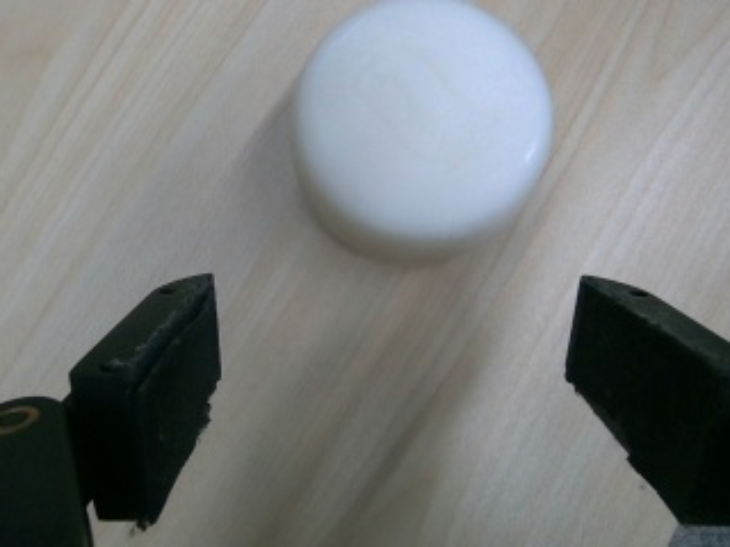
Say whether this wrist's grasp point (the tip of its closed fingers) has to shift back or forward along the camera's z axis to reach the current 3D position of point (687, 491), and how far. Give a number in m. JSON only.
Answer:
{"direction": "back", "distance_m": 0.043}

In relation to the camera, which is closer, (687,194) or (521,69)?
(521,69)

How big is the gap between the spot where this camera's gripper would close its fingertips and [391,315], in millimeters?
35

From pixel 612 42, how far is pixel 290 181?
0.112 metres

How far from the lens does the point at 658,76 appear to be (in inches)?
6.23

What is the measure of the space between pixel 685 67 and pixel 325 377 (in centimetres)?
14.9

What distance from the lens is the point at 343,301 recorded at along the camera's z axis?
148 millimetres

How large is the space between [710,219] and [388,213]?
0.354 ft

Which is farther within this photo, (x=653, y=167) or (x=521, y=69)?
(x=653, y=167)

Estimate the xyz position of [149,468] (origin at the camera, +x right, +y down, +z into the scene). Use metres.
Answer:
(-0.030, 0.027, 0.067)

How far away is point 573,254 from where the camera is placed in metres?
0.151

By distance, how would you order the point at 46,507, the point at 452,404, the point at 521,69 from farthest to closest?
the point at 452,404, the point at 521,69, the point at 46,507

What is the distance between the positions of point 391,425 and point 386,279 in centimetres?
4.3

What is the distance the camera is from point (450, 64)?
117mm

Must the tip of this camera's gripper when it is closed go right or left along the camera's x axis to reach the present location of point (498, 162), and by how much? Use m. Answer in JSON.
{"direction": "right", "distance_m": 0.024}

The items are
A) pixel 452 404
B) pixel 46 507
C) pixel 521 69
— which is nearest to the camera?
pixel 46 507

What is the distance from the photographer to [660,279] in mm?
151

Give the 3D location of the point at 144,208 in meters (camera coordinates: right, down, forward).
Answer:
(-0.067, -0.020, 0.149)

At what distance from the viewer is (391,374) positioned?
0.479ft

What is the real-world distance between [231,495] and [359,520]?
3.8 cm

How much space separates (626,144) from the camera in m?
0.155

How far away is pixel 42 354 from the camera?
0.471 ft

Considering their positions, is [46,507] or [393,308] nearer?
[46,507]

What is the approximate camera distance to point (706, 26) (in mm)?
160

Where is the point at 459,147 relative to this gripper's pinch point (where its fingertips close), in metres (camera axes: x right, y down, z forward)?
(0.015, -0.037, 0.001)

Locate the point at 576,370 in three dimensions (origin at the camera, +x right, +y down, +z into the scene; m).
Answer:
(0.040, 0.019, 0.096)
